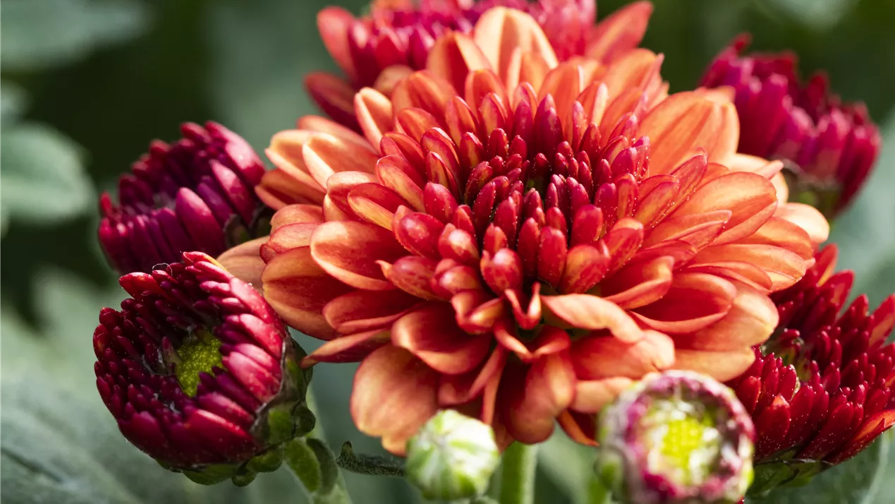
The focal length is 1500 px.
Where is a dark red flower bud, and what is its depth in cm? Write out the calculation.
Location: (821, 377)
Edges: (786, 483), (851, 273)
Size in pixels = sqrt((851 - 786)^2 + (483 - 273)^2) = 220 px
True size: about 2.3 cm
Depth = focal length * true size / size in pixels = 1500 * 2.3 / 220 = 15.7 cm
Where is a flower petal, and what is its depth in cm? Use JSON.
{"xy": [393, 397], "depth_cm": 14.7}
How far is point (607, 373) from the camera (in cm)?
14.4
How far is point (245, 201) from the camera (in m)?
0.17
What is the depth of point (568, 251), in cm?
15.0
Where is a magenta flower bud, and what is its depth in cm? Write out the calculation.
Location: (200, 372)
Edges: (127, 274), (275, 467)
Size in pixels = sqrt((275 - 127)^2 + (467 - 274)^2) = 243 px
True size: about 2.5 cm
Depth = focal length * true size / size in pixels = 1500 * 2.5 / 243 = 15.4 cm
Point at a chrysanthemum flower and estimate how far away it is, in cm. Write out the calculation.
Location: (529, 238)
Edges: (269, 259), (817, 214)
Size in pixels = sqrt((817 - 269)^2 + (259 - 214)^2) = 550 px
True size: about 5.6 cm
Depth = focal length * true size / size in pixels = 1500 * 5.6 / 550 = 15.3 cm
